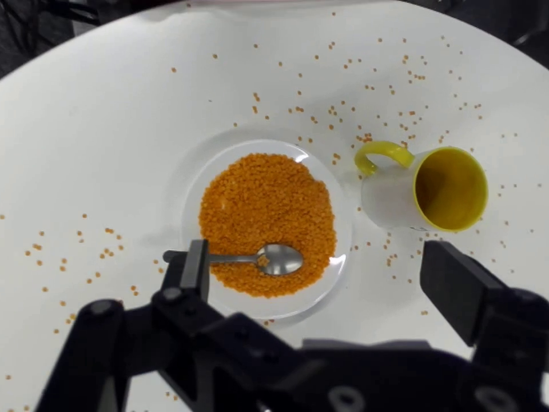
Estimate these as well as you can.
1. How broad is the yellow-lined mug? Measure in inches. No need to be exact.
Best guess: 3 inches.
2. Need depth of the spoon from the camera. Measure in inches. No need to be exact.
16 inches.
